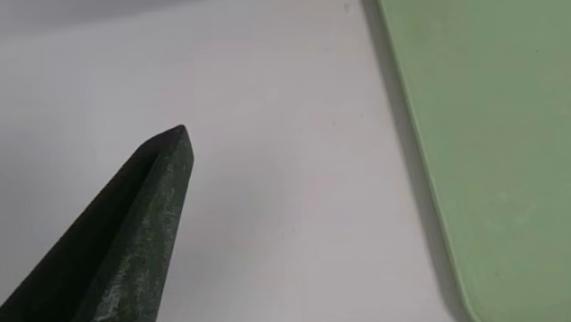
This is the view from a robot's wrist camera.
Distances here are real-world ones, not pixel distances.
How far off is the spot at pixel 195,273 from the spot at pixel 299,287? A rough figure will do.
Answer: 5 cm.
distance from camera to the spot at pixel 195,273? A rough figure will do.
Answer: 29 cm.
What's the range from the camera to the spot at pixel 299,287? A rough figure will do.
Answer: 29 cm.
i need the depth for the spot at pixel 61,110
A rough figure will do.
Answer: 32 cm.
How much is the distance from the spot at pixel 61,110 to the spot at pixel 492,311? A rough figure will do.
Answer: 24 cm.
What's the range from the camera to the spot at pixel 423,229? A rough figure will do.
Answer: 29 cm.
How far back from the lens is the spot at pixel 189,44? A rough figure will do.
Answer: 33 cm.
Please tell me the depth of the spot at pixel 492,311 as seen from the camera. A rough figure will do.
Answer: 28 cm.
